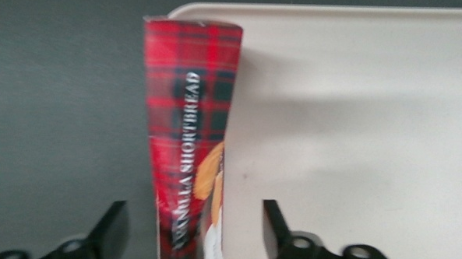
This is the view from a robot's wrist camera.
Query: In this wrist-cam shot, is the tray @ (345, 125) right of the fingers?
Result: Yes.
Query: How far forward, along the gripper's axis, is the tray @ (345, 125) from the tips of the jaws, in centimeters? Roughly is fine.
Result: 8
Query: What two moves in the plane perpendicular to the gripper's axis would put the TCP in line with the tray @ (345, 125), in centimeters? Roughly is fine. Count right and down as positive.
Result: [12, -3]
